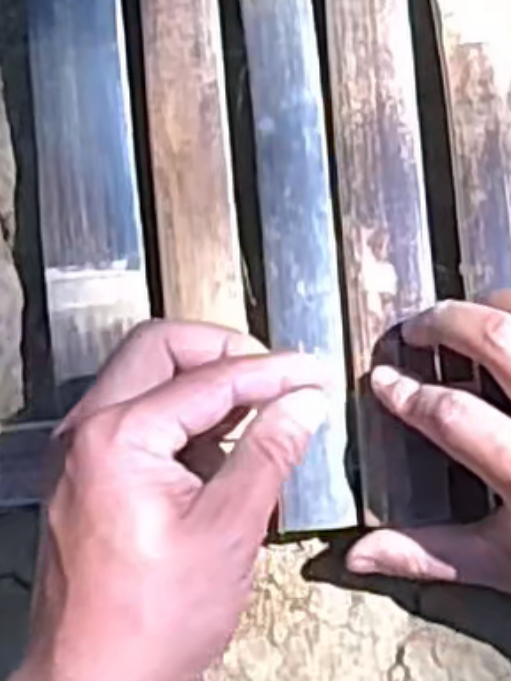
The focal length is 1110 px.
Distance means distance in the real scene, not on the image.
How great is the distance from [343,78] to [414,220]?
6.7 cm

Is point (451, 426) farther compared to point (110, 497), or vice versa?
point (451, 426)

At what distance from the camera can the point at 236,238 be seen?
1.519ft

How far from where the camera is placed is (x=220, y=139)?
46.5 centimetres

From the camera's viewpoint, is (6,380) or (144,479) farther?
(6,380)

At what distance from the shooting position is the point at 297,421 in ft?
1.315

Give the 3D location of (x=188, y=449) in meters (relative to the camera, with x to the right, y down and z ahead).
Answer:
(-0.021, 0.035, 0.373)

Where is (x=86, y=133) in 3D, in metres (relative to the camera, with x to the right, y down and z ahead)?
(-0.071, -0.087, 0.467)

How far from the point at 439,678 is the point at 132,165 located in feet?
0.806

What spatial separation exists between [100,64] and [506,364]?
0.213m

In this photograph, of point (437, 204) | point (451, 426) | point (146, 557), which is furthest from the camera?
point (437, 204)

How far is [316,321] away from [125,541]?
140mm

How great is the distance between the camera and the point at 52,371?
47.2 cm

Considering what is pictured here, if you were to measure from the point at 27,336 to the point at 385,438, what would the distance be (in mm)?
159

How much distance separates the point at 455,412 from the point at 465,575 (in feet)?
0.230

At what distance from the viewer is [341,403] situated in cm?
45.9

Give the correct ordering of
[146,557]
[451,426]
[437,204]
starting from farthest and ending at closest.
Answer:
[437,204]
[451,426]
[146,557]

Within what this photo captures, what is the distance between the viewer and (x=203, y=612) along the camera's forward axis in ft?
1.194

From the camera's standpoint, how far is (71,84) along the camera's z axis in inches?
18.40

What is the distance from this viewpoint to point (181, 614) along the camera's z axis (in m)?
0.360

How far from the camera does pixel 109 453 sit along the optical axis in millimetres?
359

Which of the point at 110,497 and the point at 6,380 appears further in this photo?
the point at 6,380

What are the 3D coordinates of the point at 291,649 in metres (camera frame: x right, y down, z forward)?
(0.016, 0.125, 0.475)
